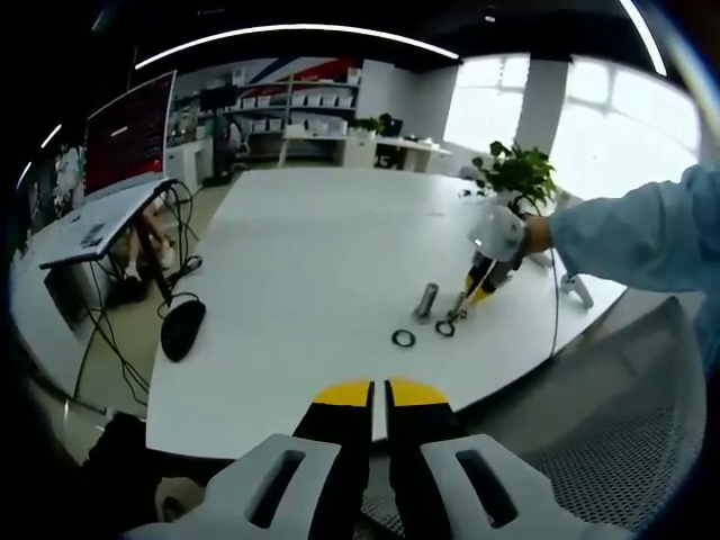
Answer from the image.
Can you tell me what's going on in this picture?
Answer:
A person in a light blue sleeve reaches over a white table holding a tool near some small metal parts and dark rings, seen from above a yellow-tipped gripper.
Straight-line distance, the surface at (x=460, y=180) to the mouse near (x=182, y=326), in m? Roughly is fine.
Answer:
1.6
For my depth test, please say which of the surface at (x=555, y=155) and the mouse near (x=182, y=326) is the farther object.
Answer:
surface at (x=555, y=155)
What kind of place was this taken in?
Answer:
It looks like a bright office or lab with white desks, shelves and large windows.
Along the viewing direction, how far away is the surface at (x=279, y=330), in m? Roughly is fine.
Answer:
0.3
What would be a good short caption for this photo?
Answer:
Gripper working with small metal parts
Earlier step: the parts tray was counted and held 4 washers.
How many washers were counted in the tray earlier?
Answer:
The earlier count was 4 washers.
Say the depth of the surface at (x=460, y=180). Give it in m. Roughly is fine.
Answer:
1.4
